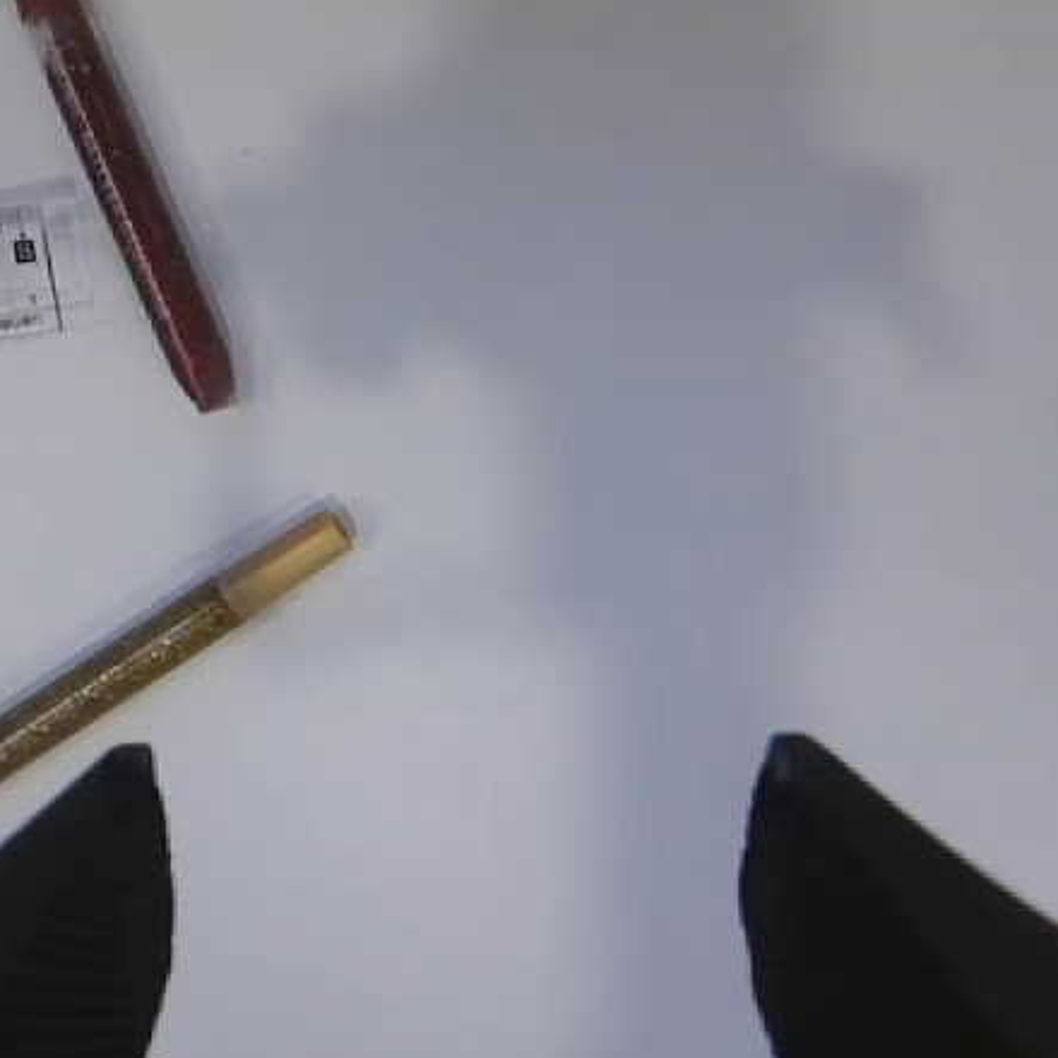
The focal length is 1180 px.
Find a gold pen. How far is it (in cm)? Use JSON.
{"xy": [123, 664], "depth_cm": 28.9}
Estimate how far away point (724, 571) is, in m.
0.295
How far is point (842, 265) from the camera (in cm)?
28.5
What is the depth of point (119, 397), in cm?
29.1
